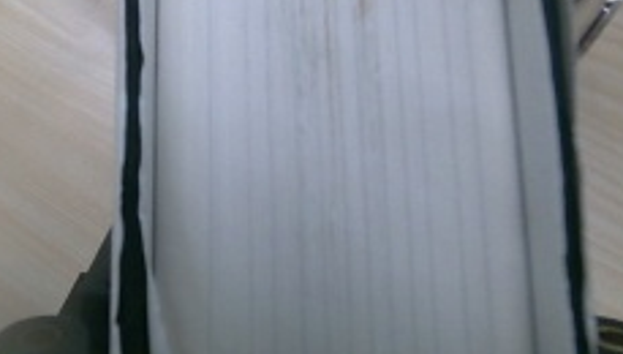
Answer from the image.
The camera sees the spot at pixel 159,72 at a depth of 69 mm.
Along the camera's viewing axis, the spot at pixel 325,9 is 72 mm out.
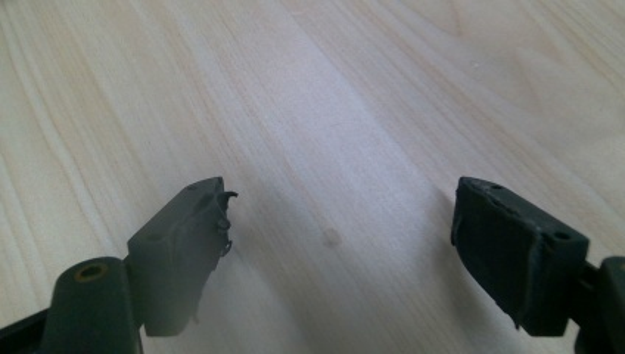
The camera sees the spot at pixel 608,168 at a depth of 108 mm.
Along the camera's viewing axis, the spot at pixel 411,260 is 105 mm out.
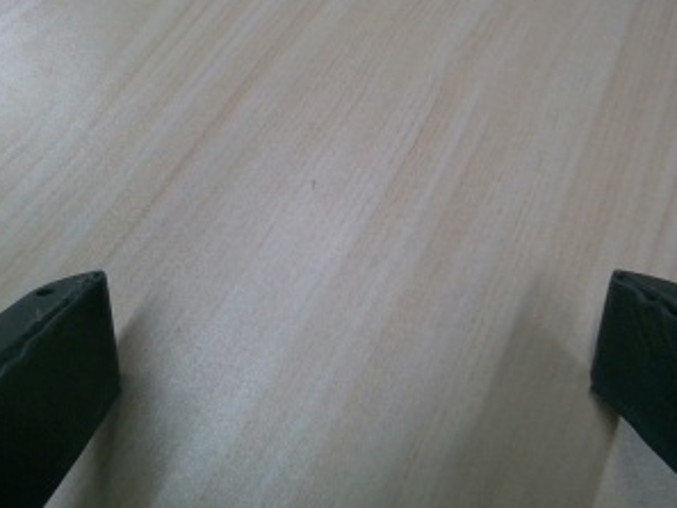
The camera sees the spot at pixel 338,247 at a depth of 113 mm.
Along the camera's viewing axis, the spot at pixel 231,39 is 141 mm out.
